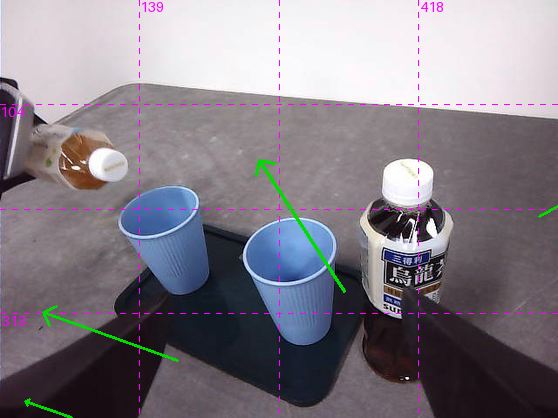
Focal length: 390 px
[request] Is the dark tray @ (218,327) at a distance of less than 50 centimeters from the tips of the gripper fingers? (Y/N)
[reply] Y.
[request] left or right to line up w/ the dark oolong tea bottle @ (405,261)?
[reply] right
